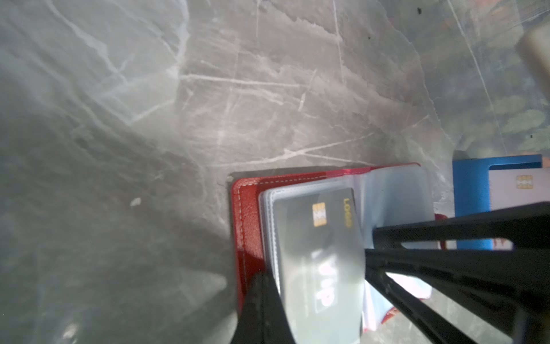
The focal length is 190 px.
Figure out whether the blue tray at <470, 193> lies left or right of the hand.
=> Right.
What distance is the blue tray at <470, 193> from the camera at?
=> 187 millimetres.
